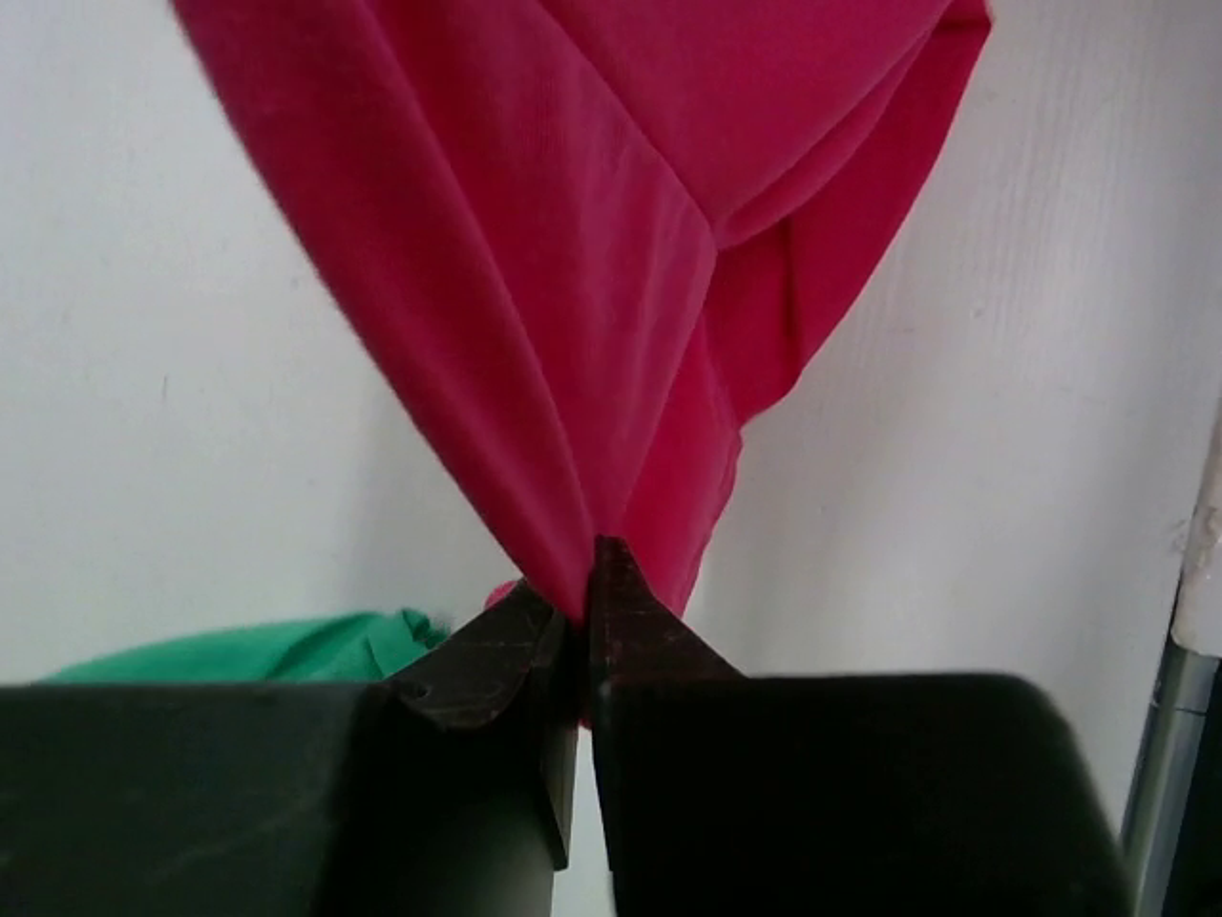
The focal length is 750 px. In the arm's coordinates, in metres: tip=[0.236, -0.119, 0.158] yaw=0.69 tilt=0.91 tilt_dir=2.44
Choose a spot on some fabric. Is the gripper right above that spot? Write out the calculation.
Fabric: at (592, 220)
Spot straight below the gripper: (689, 507)
Gap right in the picture ≈ 0.003 m
Gap up in the picture ≈ 0.065 m
Picture right, in the arm's axes = (cos(yaw), sin(yaw)) = (cos(0.69), sin(0.69)) = (0.771, 0.637)
Picture up, in the arm's axes = (-sin(yaw), cos(yaw)) = (-0.637, 0.771)
Move = gap right · picture right + gap up · picture up = 0.003 · (0.771, 0.637) + 0.065 · (-0.637, 0.771) = (-0.039, 0.052) m
Goal = tip + move = (0.236, -0.119) + (-0.039, 0.052) = (0.197, -0.067) m
Length of the move = √((-0.039)² + 0.052²) = 0.065 m
Lined up (within 0.02 m)? 0.065 ≥ 0.02, so no
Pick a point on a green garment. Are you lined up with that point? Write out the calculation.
Green garment: at (354, 648)
Spot straight below the gripper: (689, 507)
Gap right in the picture ≈ -0.130 m
Gap up in the picture ≈ -0.054 m
Picture right, in the arm's axes = (cos(yaw), sin(yaw)) = (cos(0.69), sin(0.69)) = (0.771, 0.637)
Picture up, in the arm's axes = (-sin(yaw), cos(yaw)) = (-0.637, 0.771)
Move = gap right · picture right + gap up · picture up = -0.130 · (0.771, 0.637) + (-0.054) · (-0.637, 0.771) = (-0.066, -0.124) m
Goal = tip + move = (0.236, -0.119) + (-0.066, -0.124) = (0.170, -0.243) m
Length of the move = √((-0.066)² + (-0.124)²) = 0.140 m
Lined up (within 0.02 m)? 0.140 ≥ 0.02, so no
